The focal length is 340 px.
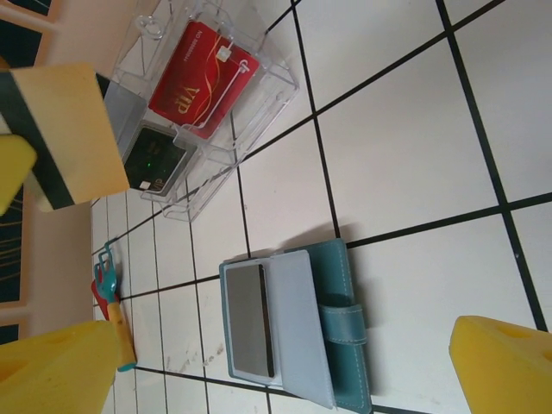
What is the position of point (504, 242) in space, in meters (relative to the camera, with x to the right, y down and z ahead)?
(0.108, 0.015, 0.160)

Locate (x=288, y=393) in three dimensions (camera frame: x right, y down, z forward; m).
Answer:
(0.010, 0.141, 0.261)

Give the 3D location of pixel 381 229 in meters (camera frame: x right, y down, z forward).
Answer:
(0.065, 0.012, 0.208)

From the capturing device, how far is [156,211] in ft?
1.50

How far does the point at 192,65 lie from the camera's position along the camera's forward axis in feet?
0.87

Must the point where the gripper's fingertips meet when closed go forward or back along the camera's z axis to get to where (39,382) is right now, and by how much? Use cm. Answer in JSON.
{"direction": "back", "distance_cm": 2.8}

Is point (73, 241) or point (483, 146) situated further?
point (73, 241)

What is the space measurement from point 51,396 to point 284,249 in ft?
0.69

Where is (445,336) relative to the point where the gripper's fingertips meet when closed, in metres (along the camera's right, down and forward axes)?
(0.087, 0.032, 0.085)

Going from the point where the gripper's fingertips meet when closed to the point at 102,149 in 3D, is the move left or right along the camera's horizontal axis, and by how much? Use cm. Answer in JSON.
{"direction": "left", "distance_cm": 10.5}

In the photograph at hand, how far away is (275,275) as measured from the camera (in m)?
0.26

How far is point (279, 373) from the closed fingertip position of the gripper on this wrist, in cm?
18.2

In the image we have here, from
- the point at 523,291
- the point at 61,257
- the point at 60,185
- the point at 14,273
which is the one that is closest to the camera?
the point at 523,291

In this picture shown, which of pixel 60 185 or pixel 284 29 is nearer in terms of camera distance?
pixel 60 185

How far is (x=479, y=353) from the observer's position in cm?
8.0

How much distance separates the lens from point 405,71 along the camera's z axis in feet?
0.66

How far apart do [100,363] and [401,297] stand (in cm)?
16.2

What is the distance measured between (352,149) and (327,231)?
2.31 inches

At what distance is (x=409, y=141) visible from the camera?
0.20 m

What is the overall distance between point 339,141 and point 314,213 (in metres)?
0.05

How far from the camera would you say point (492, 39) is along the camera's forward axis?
0.550 feet

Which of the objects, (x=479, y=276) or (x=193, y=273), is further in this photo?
(x=193, y=273)

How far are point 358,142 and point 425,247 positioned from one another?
8.0 centimetres

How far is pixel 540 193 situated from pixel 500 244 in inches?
1.11

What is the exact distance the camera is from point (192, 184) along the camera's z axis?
384 millimetres

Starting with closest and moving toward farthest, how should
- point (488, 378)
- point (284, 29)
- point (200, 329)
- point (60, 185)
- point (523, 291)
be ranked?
point (488, 378) < point (523, 291) < point (60, 185) < point (284, 29) < point (200, 329)

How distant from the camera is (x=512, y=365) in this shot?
0.07m
